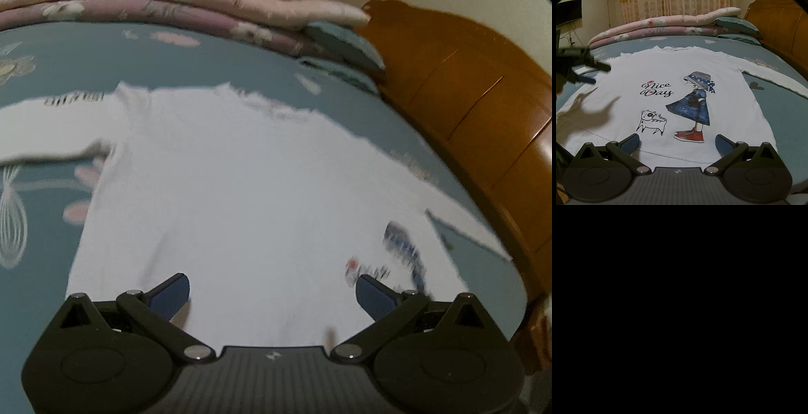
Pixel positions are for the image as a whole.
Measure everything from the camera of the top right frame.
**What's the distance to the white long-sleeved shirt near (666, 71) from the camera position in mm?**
297

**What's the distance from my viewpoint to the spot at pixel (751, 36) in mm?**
791

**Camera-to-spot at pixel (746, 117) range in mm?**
165

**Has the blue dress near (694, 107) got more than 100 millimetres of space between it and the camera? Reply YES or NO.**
YES

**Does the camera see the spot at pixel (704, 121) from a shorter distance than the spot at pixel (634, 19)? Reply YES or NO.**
YES

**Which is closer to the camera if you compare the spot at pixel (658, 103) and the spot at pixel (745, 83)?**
spot at pixel (658, 103)

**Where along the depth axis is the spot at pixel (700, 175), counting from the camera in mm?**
53

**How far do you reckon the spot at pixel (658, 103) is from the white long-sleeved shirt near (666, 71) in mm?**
132

